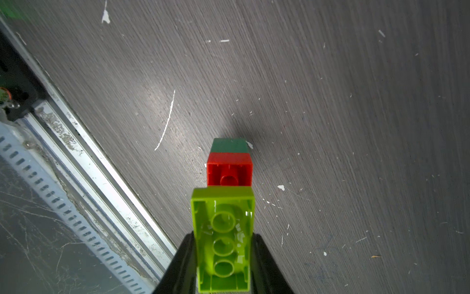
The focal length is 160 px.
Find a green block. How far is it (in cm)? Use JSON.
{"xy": [222, 205], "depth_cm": 8.2}
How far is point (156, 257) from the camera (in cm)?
27.5
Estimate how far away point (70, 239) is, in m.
0.267
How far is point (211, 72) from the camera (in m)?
0.187
